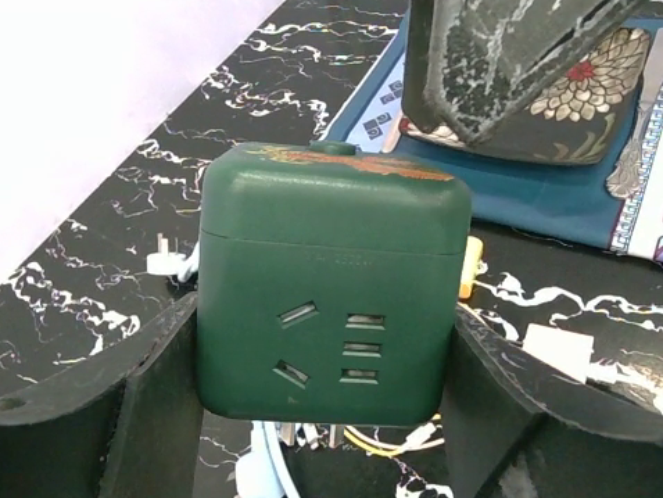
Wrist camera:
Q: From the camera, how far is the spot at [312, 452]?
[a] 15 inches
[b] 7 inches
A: [a] 15 inches
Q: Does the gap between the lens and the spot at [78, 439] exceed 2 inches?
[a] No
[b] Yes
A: [b] Yes
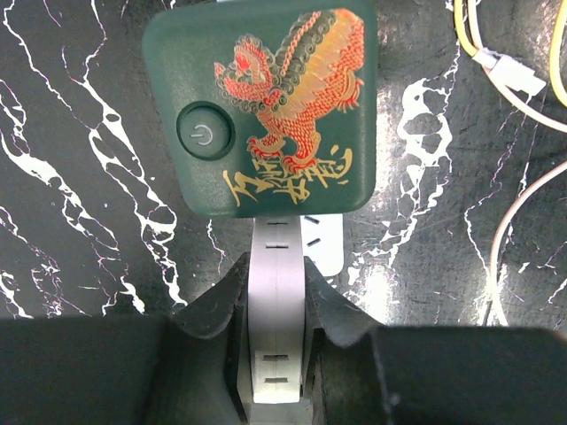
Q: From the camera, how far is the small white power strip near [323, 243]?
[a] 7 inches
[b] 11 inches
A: [a] 7 inches
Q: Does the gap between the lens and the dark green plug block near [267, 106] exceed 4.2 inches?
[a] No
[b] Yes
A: [a] No
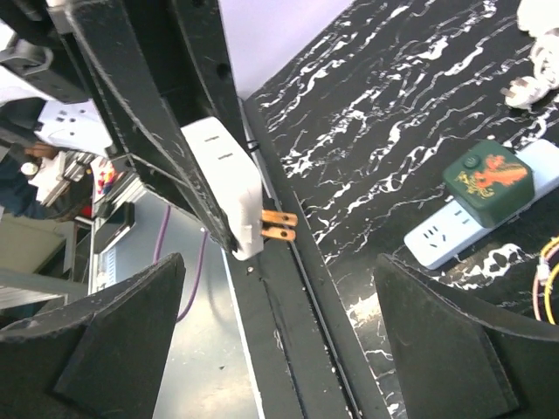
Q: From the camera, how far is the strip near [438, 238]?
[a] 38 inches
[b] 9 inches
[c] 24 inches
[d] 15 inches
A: [d] 15 inches
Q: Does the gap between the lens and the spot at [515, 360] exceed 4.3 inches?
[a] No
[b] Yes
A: [a] No
